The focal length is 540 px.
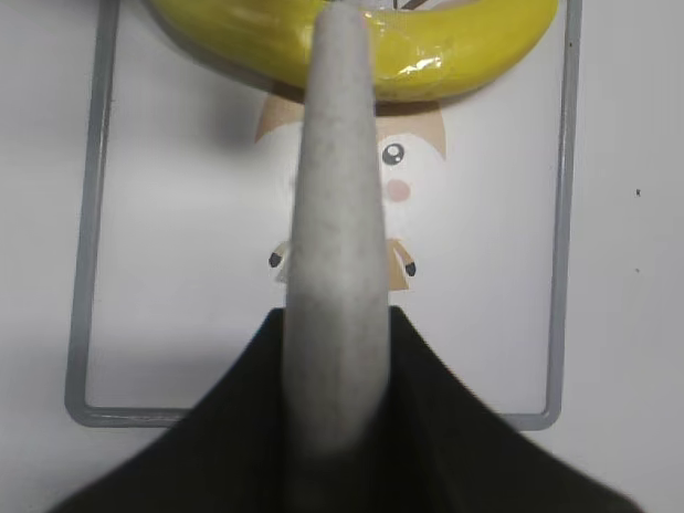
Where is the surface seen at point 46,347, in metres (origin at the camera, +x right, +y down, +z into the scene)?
(-0.125, 0.039, 0.234)

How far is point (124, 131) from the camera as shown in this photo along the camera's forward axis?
233 mm

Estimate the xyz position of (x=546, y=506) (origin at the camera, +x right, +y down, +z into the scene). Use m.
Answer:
(0.021, 0.026, 0.057)

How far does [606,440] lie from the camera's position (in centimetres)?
27.2

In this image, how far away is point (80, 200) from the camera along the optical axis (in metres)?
0.234

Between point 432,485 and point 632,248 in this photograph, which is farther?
point 632,248

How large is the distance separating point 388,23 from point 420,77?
2.5cm

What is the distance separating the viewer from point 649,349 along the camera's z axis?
0.903 ft

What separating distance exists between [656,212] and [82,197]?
0.273m

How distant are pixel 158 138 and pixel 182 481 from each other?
19.8cm

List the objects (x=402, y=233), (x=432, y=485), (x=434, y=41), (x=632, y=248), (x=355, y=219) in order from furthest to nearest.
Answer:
1. (x=632, y=248)
2. (x=402, y=233)
3. (x=434, y=41)
4. (x=355, y=219)
5. (x=432, y=485)

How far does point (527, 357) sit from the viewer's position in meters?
0.260

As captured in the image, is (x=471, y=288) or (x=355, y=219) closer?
(x=355, y=219)

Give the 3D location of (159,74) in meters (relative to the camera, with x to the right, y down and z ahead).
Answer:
(-0.079, -0.079, 0.235)

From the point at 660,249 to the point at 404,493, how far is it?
0.816 ft

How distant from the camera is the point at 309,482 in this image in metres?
0.082

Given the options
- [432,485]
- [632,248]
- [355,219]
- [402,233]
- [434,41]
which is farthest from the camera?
[632,248]

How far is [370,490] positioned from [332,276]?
3.3 cm

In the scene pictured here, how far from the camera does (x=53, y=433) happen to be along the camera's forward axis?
9.23 inches

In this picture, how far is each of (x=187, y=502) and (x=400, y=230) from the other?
0.656ft

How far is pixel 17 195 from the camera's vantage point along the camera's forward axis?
0.756 feet

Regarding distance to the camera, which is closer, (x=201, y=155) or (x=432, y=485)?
(x=432, y=485)

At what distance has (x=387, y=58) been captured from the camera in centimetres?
21.9
